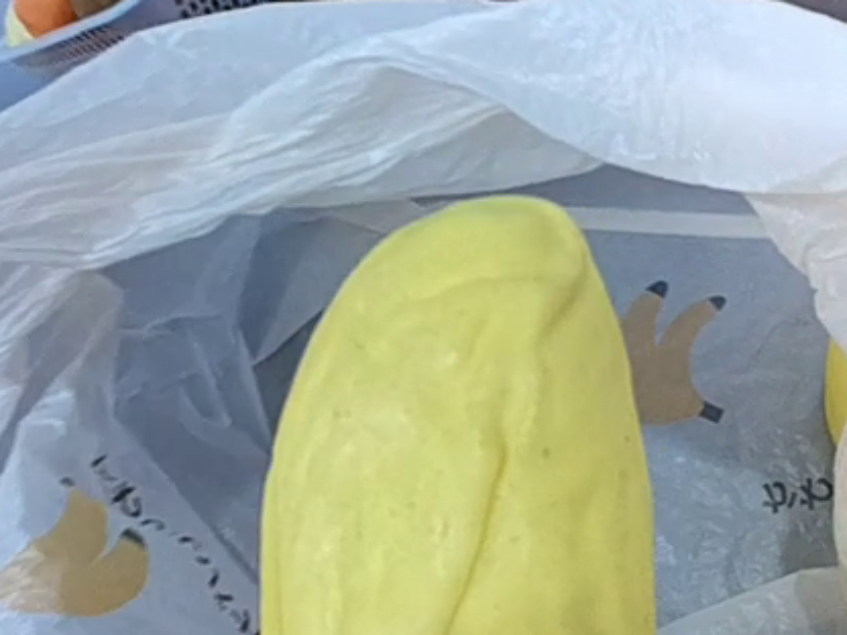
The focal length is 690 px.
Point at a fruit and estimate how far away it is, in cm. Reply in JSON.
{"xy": [457, 497], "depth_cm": 6.3}
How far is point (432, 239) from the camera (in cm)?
8.0
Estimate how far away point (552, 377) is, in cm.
6.9
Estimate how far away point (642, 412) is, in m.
0.227
